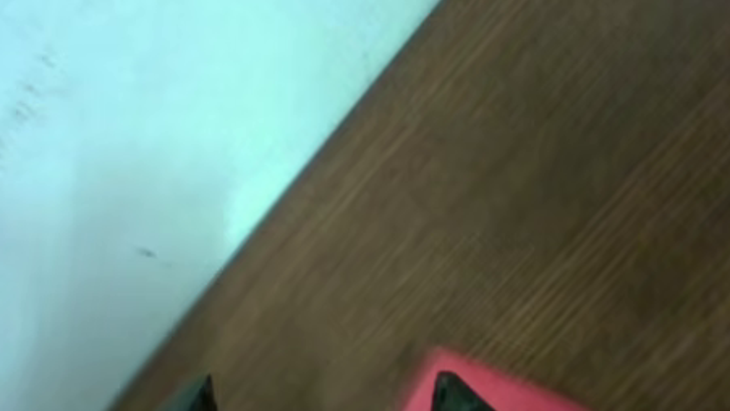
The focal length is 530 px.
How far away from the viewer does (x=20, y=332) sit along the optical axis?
6.12 inches

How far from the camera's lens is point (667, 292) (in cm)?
13.4

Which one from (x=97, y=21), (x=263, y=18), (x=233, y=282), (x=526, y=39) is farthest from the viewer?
(x=233, y=282)

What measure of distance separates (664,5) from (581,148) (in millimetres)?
46

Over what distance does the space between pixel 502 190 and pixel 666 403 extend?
0.068 meters

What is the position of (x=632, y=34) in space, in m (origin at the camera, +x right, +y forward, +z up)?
(0.076, 0.156, 0.049)

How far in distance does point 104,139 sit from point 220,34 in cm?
4.3

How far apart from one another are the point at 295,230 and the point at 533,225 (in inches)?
3.22

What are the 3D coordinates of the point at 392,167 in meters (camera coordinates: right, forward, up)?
(0.009, 0.179, 0.013)

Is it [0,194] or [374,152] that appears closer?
[0,194]

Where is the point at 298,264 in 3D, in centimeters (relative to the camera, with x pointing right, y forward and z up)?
(-2.4, 18.5, -2.1)

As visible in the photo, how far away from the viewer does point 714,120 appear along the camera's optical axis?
140 millimetres

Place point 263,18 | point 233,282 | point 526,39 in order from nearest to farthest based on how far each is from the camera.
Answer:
point 263,18, point 526,39, point 233,282

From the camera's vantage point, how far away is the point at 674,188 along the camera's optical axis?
140 millimetres

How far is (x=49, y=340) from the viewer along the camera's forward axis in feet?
0.542

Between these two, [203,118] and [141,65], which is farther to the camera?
[203,118]

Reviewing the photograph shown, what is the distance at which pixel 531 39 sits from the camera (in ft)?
0.555

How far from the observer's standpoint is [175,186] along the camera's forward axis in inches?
6.41

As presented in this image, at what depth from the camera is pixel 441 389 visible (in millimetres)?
87

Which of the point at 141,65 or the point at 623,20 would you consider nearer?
the point at 141,65

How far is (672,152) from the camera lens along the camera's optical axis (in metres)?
0.142
